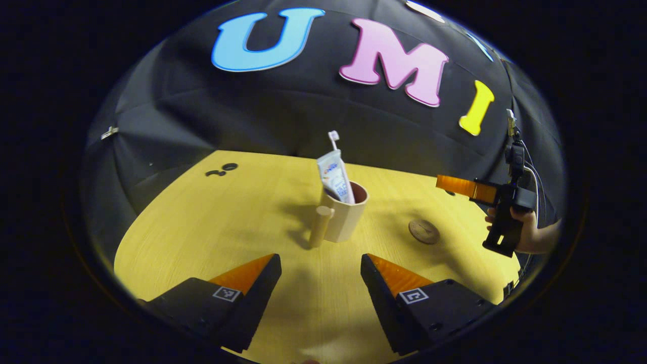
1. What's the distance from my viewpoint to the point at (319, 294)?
Roughly 17.4 centimetres.
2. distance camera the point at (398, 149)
Roughly 52.0 centimetres.
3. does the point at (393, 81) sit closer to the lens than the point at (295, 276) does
No.
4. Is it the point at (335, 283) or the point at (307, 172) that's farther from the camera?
The point at (307, 172).
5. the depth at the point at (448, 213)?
Roughly 39.1 centimetres.
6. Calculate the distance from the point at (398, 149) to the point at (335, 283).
Roughly 51.3 centimetres.
